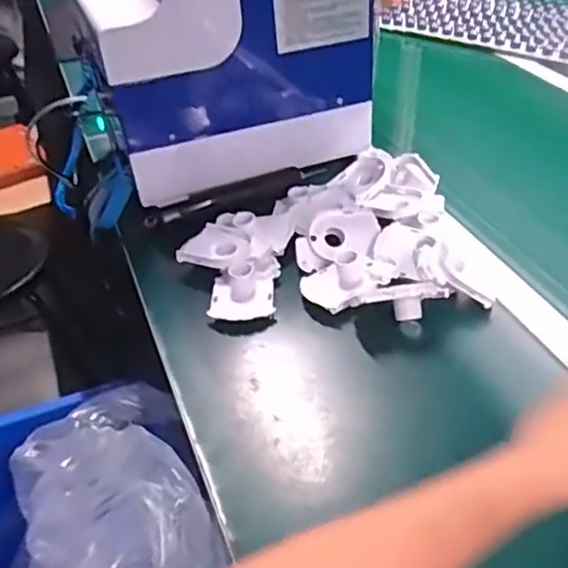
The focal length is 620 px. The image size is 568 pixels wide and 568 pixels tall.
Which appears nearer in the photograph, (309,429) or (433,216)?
(309,429)

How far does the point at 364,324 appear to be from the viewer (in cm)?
63.9

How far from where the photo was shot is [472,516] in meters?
0.35

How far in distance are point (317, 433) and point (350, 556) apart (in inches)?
9.16

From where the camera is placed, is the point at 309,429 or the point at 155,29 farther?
the point at 155,29

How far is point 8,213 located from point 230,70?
82.5cm

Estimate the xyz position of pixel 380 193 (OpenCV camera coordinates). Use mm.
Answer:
(121, -113, 781)

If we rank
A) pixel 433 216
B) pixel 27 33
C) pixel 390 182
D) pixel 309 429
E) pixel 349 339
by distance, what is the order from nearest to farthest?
1. pixel 309 429
2. pixel 349 339
3. pixel 433 216
4. pixel 390 182
5. pixel 27 33

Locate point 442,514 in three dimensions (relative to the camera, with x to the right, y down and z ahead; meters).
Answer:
(0.091, 0.132, 0.347)

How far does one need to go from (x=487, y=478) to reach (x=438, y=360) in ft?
0.85

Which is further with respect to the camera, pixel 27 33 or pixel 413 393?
pixel 27 33

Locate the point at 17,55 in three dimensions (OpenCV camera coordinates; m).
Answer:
(-0.756, -0.651, 1.872)

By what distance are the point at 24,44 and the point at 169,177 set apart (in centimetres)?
140.0

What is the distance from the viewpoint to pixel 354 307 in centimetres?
62.8

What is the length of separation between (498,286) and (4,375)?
141.4 centimetres

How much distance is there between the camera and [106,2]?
2.401 ft

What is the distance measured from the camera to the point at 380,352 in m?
0.61

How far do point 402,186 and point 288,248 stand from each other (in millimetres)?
183

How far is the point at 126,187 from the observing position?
0.78m

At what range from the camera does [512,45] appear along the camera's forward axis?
1.16 meters

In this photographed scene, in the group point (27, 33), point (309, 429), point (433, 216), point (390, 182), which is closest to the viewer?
point (309, 429)

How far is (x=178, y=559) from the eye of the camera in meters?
0.44

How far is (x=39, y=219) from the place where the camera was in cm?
150.6
